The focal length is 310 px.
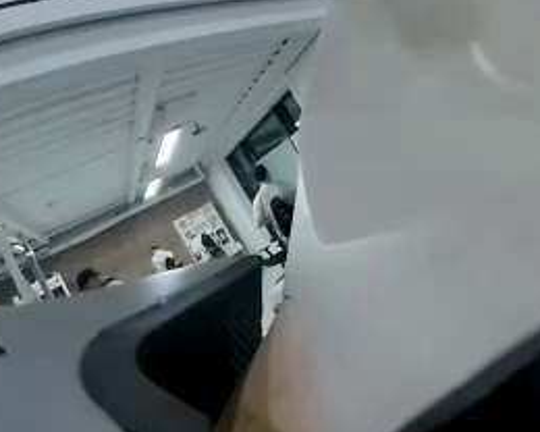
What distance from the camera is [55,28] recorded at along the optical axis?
1.51 meters

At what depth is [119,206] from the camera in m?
5.83

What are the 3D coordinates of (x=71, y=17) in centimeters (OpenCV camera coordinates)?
(-122.8, -103.7, 148.8)

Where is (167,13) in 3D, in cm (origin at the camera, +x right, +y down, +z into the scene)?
(-76.9, -131.1, 183.2)

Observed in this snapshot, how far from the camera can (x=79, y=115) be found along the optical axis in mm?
2594

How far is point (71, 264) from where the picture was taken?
547.4 centimetres

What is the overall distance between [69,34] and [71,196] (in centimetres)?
316.3

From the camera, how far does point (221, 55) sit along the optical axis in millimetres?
2851

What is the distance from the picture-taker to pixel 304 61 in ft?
10.79

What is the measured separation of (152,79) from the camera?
2484 mm

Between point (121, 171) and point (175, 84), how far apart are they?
1961 mm

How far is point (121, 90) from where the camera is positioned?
8.416 ft

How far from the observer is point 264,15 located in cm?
216.6

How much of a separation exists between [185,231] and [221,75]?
3714 millimetres

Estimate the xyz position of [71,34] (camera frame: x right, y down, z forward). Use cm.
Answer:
(-124.9, -97.1, 156.6)
